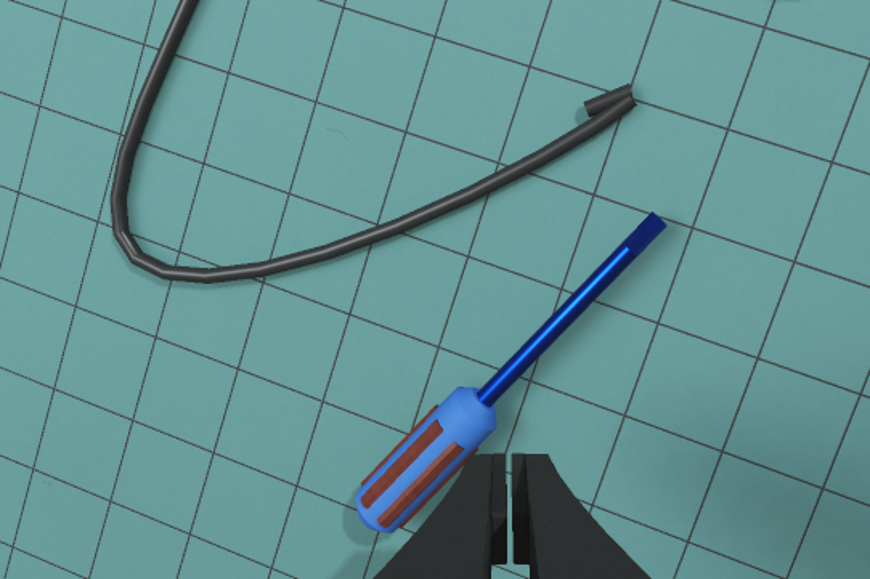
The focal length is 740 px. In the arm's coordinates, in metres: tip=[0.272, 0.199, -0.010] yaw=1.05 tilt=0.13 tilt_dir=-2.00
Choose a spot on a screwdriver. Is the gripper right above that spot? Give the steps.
Screwdriver: pixel (475, 408)
Spot straight below the gripper: (539, 370)
Offset right in the picture ≈ -0.014 m
Offset up in the picture ≈ -0.006 m
Picture right, in the arm's axes = (cos(yaw), sin(yaw)) = (cos(1.05), sin(1.05)) = (0.498, 0.867)
Picture up, in the arm's axes = (-sin(yaw), cos(yaw)) = (-0.867, 0.498)
Move = offset right × picture right + offset up × picture up = -0.014 × (0.498, 0.867) + (-0.006) × (-0.867, 0.498) = (-0.002, -0.015) m
New position = tip + move = (0.272, 0.199) + (-0.002, -0.015) = (0.270, 0.184) m
Distance to move = √((-0.002)² + (-0.015)²) = 0.015 m
Lined up (within 0.02 m)? 0.015 < 0.02, so yes
